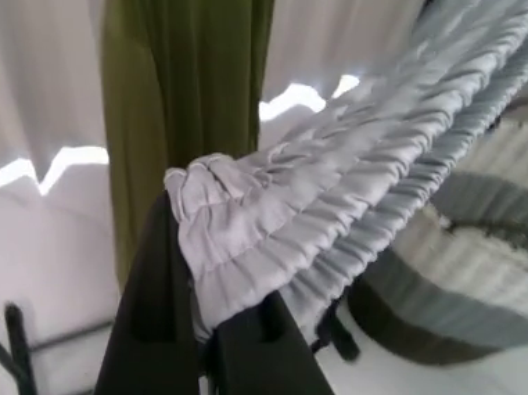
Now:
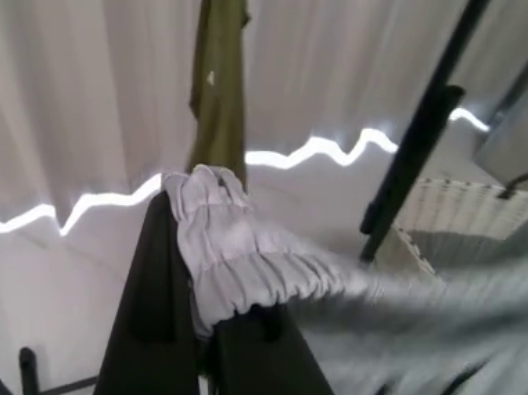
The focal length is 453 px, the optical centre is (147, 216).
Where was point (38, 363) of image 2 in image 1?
[24, 318]
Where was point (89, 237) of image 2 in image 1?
[70, 194]
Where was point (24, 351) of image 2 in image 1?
[9, 308]
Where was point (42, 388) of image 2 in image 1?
[30, 342]
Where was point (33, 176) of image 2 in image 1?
[10, 130]
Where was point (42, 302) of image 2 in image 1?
[25, 258]
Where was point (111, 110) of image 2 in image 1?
[89, 56]
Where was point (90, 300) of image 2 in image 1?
[75, 254]
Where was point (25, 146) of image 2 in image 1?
[0, 96]
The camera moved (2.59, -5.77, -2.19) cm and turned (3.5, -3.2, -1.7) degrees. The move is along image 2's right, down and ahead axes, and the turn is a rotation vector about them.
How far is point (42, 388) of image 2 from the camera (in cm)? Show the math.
In image 1: (30, 342)
Lens distortion: small
Without the rotation = (30, 342) rotated by (-3.5, 3.2, 1.7) degrees = (51, 367)
Disparity in y = 367 − 388 = -21 px
Pixels from centre = 367 − 216 = 151 px
Depth = (focal length × move down − pixels from centre × move ahead) ÷ disparity = (453 × (-5.77) − 151 × (-2.19)) ÷ (-21) = (-2613.81 − (-330.69)) ÷ (-21) = -2283.12 ÷ (-21) = 108.7 cm
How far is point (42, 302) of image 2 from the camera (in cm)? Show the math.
In image 1: (25, 258)
Lens distortion: small
Without the rotation = (25, 258) rotated by (-3.5, 3.2, 1.7) degrees = (49, 282)
Disparity in y = 282 − 302 = -20 px
Pixels from centre = 282 − 216 = 66 px
Depth = (focal length × move down − pixels from centre × move ahead) ÷ disparity = (453 × (-5.77) − 66 × (-2.19)) ÷ (-20) = (-2613.81 − (-144.54)) ÷ (-20) = -2469.27 ÷ (-20) = 123.5 cm
